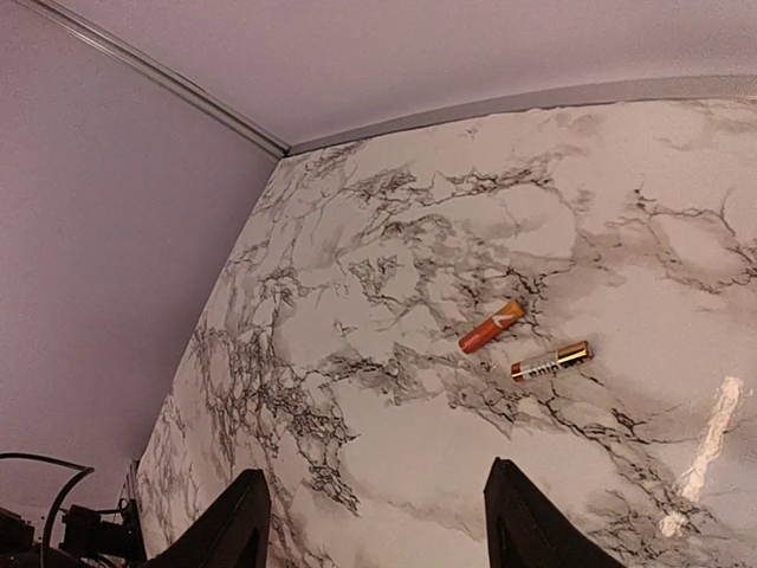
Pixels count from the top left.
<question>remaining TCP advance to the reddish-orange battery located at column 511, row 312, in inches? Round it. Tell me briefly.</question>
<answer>Something like 5 in.</answer>
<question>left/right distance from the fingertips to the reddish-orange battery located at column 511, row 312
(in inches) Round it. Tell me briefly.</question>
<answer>3 in right.</answer>
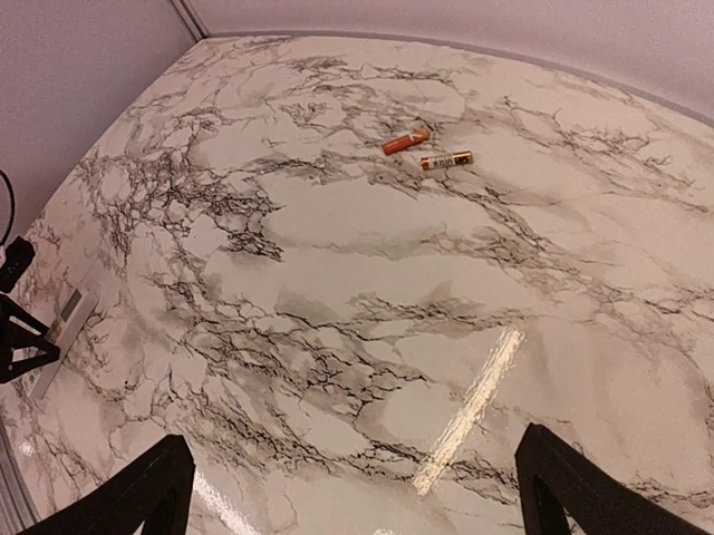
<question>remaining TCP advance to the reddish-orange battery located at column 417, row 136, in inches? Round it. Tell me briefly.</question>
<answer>Something like 11 in.</answer>
